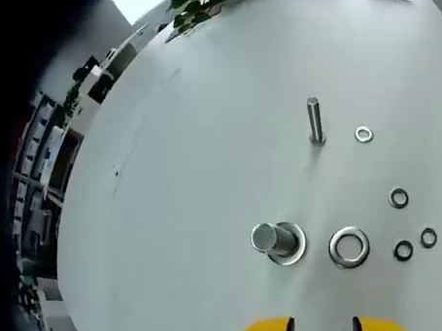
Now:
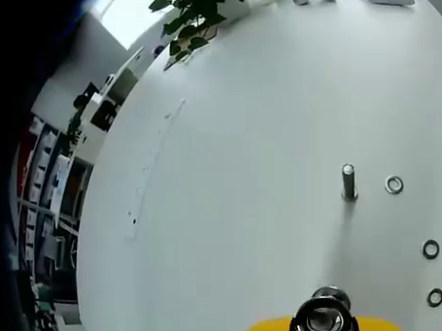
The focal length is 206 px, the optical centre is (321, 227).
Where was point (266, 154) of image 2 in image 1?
[245, 108]
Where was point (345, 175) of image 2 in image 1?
[309, 107]
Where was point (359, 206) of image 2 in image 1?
[326, 151]
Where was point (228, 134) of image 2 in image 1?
[215, 93]
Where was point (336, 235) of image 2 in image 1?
[300, 176]
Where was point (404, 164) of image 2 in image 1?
[376, 119]
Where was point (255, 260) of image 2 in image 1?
[220, 201]
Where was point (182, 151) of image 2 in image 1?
[170, 110]
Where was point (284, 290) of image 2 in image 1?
[242, 231]
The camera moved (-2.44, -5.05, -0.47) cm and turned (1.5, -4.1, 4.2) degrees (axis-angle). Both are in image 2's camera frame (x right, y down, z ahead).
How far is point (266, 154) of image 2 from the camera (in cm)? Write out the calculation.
Same point in image 1: (245, 108)
Lens distortion: too large to triangulate
Estimated depth ≈ 23.0 cm
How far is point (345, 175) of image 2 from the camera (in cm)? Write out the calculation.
Same point in image 1: (309, 107)
Lens distortion: too large to triangulate
Estimated depth ≈ 15.0 cm
